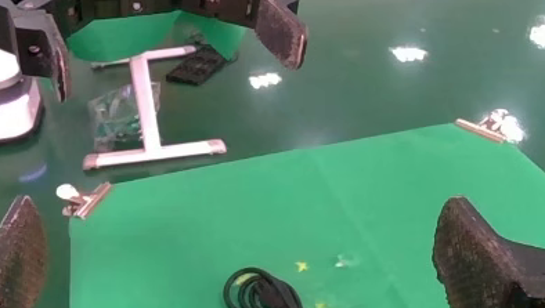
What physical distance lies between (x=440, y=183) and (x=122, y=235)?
406 mm

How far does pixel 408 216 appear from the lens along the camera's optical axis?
741 millimetres

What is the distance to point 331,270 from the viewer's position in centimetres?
65.9

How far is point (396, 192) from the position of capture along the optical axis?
0.78m

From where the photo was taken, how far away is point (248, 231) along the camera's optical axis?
71.2cm

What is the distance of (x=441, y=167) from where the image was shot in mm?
825

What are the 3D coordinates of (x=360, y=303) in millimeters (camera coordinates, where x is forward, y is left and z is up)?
(617, -87, -151)

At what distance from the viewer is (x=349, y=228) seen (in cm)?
72.0

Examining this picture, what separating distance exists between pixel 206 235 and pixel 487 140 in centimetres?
42.6

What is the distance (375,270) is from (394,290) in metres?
0.04

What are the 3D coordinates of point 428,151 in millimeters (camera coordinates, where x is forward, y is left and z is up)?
(861, -210, 3)

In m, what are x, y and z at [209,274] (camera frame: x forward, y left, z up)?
(0.651, 0.070, -0.132)

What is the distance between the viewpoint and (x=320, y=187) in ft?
2.59

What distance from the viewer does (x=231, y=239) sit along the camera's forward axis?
0.70m

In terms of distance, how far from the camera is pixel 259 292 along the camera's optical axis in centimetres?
62.0

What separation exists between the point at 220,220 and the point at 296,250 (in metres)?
0.11
